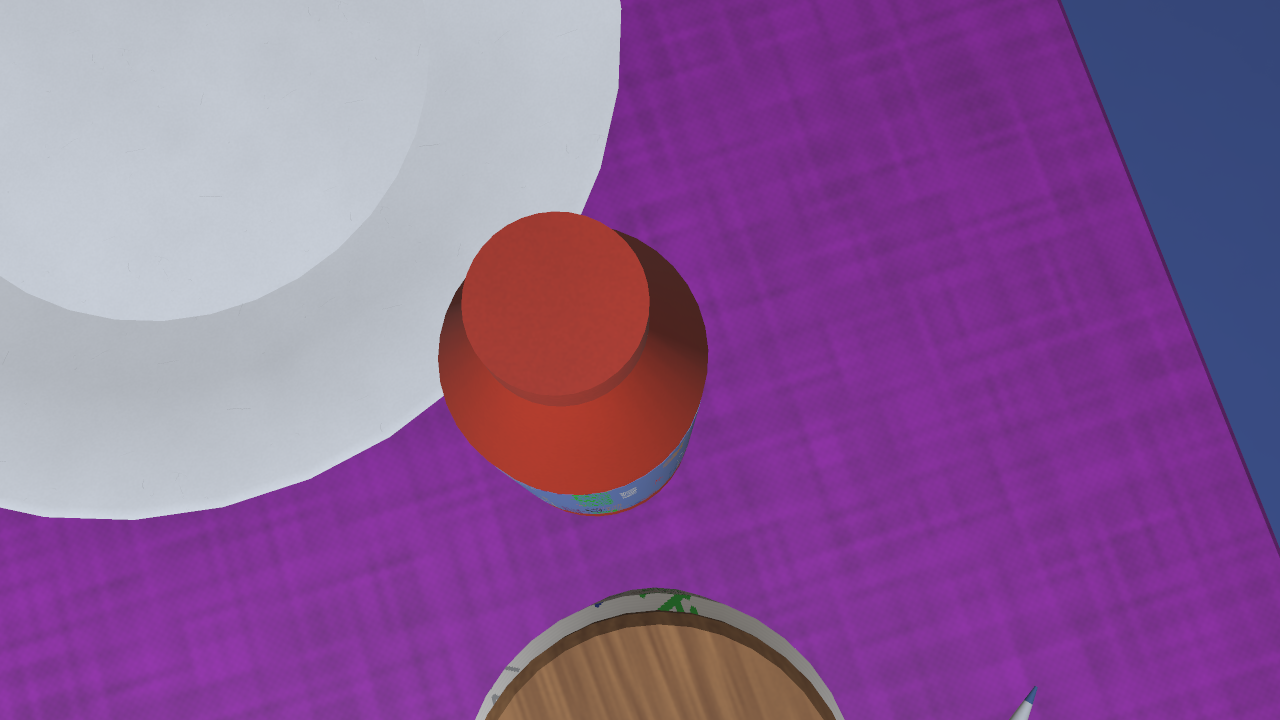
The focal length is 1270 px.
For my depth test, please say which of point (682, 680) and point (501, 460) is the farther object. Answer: Point (501, 460)
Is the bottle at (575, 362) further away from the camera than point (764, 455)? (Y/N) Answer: N
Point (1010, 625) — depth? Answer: 0.347 m
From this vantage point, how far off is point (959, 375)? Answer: 0.359 m
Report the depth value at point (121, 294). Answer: 0.360 m
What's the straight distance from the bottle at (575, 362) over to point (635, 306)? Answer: 0.013 m
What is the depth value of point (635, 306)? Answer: 0.202 m
